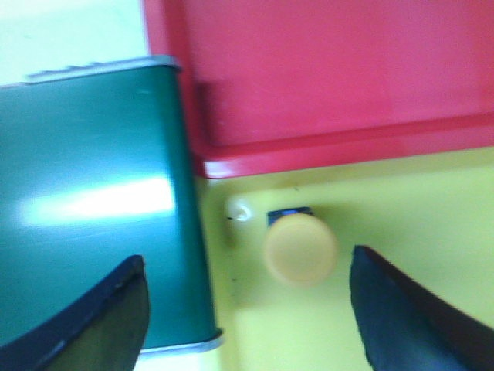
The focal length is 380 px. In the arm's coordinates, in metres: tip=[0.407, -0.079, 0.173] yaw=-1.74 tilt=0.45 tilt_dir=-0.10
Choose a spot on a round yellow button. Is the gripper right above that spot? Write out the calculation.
Round yellow button: at (300, 249)
Where the gripper would land: (258, 253)
Error right in the picture ≈ 0.021 m
Error up in the picture ≈ 0.002 m
Picture right, in the arm's axes = (cos(yaw), sin(yaw)) = (cos(-1.74), sin(-1.74)) = (-0.168, -0.986)
Picture up, in the arm's axes = (-sin(yaw), cos(yaw)) = (0.986, -0.168)
Move = error right * picture right + error up * picture up = 0.021 * (-0.168, -0.986) + 0.002 * (0.986, -0.168) = (-0.002, -0.021) m
New position = tip + move = (0.407, -0.079) + (-0.002, -0.021) = (0.405, -0.100) m
Distance to move = sqrt((-0.002)^2 + (-0.021)^2) = 0.021 m
Lined up (within 0.02 m)? 0.021 >= 0.02, so no
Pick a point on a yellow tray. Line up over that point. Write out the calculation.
Yellow tray: at (417, 209)
Where the gripper would land: (258, 253)
Error right in the picture ≈ 0.108 m
Error up in the picture ≈ 0.020 m
Picture right, in the arm's axes = (cos(yaw), sin(yaw)) = (cos(-1.74), sin(-1.74)) = (-0.168, -0.986)
Picture up, in the arm's axes = (-sin(yaw), cos(yaw)) = (0.986, -0.168)
Move = error right * picture right + error up * picture up = 0.108 * (-0.168, -0.986) + 0.020 * (0.986, -0.168) = (0.002, -0.110) m
New position = tip + move = (0.407, -0.079) + (0.002, -0.110) = (0.409, -0.189) m
Distance to move = sqrt(0.002^2 + (-0.110)^2) = 0.110 m
Lined up to begin with (within 0.02 m)? 0.110 >= 0.02, so no
